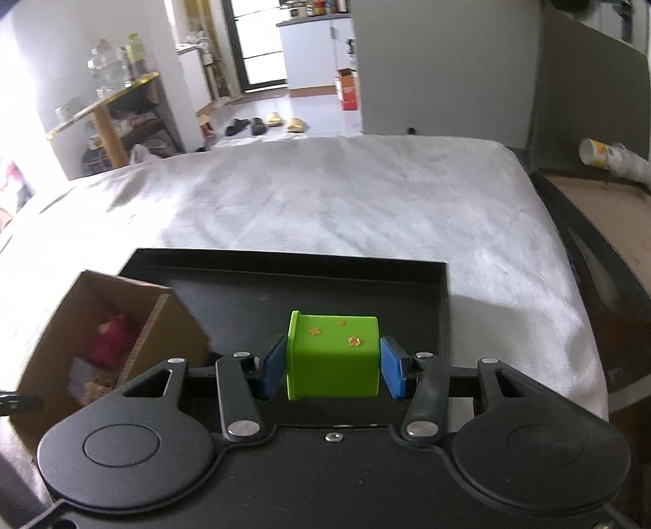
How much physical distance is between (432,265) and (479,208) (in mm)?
172

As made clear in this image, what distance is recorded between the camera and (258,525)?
0.107 ft

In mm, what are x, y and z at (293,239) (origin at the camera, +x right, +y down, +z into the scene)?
(-54, -40, 399)

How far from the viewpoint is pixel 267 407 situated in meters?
0.239

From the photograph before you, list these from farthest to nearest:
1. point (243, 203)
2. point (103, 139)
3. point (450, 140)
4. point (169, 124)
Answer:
1. point (169, 124)
2. point (103, 139)
3. point (450, 140)
4. point (243, 203)

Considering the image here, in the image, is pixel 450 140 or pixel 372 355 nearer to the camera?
pixel 372 355

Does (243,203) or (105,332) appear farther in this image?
(243,203)

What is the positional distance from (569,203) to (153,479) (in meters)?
0.536

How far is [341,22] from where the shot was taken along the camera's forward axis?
6.070 ft

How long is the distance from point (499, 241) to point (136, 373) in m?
0.400

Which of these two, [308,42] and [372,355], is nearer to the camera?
[372,355]

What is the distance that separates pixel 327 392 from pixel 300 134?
1.832 metres

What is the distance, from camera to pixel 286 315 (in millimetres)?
304

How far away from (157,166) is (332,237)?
1.976 ft

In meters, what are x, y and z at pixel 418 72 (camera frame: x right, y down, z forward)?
(0.393, -0.924, 1.169)

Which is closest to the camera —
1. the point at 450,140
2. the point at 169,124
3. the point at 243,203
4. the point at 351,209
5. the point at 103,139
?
the point at 351,209

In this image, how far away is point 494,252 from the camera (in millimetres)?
326

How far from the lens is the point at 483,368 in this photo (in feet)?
0.270

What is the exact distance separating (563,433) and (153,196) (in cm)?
71.5

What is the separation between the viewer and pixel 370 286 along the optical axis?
31.3 cm

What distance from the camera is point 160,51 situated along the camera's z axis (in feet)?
3.862

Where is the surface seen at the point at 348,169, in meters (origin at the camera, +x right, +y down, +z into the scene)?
(0.025, -0.173, 0.505)

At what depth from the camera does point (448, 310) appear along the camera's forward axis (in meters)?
0.246
